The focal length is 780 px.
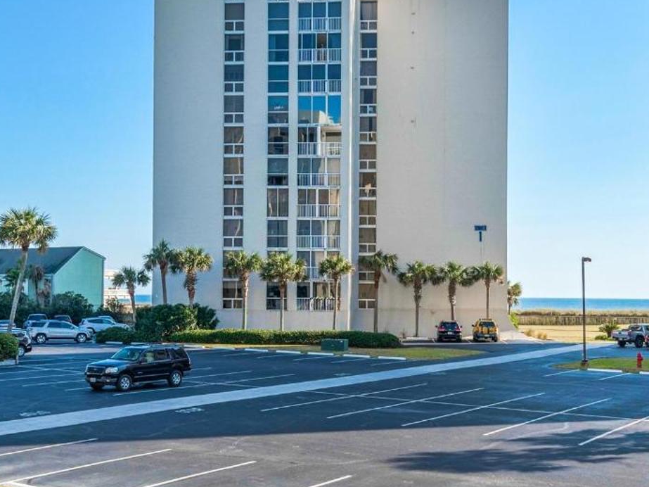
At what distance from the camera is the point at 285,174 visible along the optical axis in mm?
57978

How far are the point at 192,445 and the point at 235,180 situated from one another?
42244 mm

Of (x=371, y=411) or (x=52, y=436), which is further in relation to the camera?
(x=371, y=411)

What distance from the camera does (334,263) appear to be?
55.7 m

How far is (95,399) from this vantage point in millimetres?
24533

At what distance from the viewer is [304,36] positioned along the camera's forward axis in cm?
5821

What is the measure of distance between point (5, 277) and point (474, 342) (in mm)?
48450

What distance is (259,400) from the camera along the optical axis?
25.0 m

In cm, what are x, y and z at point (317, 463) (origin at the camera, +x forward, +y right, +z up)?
(1547, -15, -438)

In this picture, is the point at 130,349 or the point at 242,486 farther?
the point at 130,349

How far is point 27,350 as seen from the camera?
1775 inches

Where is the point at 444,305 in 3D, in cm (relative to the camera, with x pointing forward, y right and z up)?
(6224, 950, -490)

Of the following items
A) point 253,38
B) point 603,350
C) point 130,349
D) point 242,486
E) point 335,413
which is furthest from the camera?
point 253,38

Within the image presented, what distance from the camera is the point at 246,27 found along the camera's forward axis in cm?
5854

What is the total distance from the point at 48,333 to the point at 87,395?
108ft

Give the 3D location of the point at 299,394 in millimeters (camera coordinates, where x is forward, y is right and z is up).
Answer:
(26827, -865, -5212)

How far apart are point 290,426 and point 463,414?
5.63 metres

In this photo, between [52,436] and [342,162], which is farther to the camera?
[342,162]

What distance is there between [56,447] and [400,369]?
22.3 metres

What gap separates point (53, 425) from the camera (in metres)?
19.6

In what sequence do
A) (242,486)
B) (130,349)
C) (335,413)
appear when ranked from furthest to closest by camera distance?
1. (130,349)
2. (335,413)
3. (242,486)

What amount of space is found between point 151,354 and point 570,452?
51.8ft

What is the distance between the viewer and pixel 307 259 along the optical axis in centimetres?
5779
